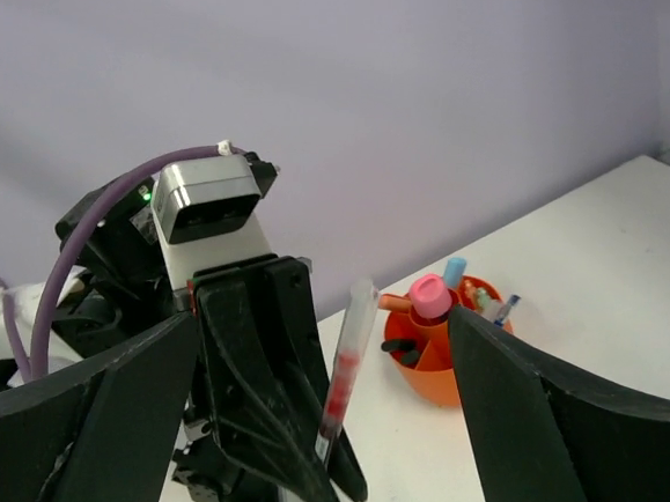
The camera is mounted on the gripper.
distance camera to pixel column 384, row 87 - 63.6 centimetres.
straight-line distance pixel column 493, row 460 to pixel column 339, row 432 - 10.9 centimetres.
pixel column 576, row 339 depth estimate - 54.2 centimetres.
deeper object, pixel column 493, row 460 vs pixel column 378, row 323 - Pixel column 378, row 323.
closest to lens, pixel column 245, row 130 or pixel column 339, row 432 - Pixel column 339, row 432.
